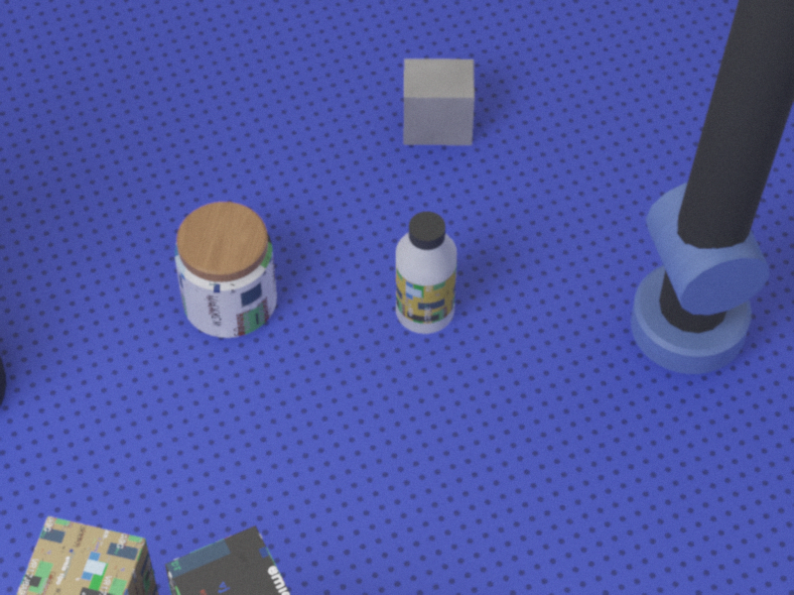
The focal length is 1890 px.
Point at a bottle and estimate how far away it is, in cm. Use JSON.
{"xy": [426, 275], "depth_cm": 153.8}
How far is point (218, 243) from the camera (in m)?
1.542
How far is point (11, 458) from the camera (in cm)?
153.8
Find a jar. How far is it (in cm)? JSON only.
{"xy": [225, 269], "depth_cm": 152.8}
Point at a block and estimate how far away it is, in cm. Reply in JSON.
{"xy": [438, 101], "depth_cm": 167.3}
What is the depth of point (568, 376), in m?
1.584
